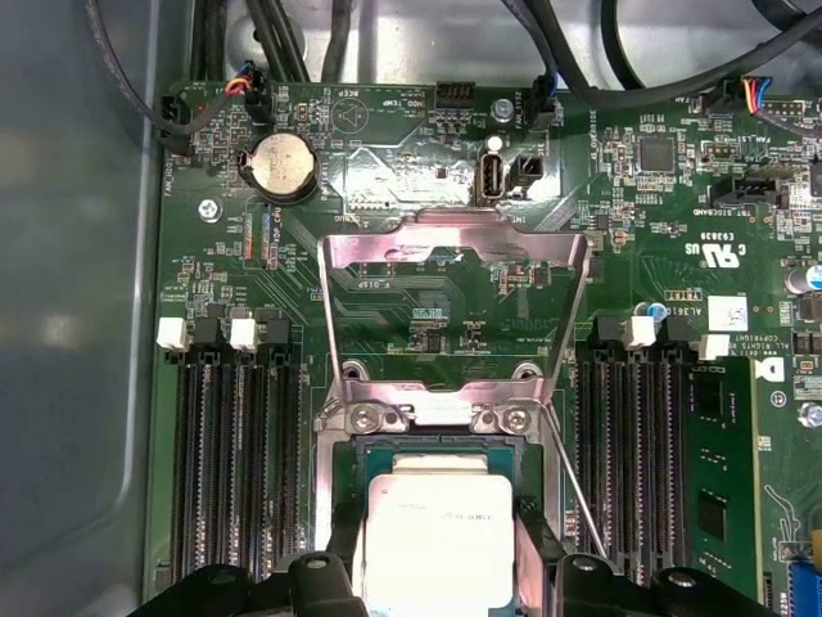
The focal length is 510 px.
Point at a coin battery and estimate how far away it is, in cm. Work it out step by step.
Position in the image: (280, 169)
Edge pixels: (256, 141), (310, 195)
Apparent size = √((310 − 256)² + (195 − 141)²) = 76 px
True size ≈ 2.3 cm
Depth = focal length × true size / apparent size = 510 × 2.3 / 76 = 15.4 cm
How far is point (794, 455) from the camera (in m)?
0.162
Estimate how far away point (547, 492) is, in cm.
15.8
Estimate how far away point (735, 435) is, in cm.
13.6
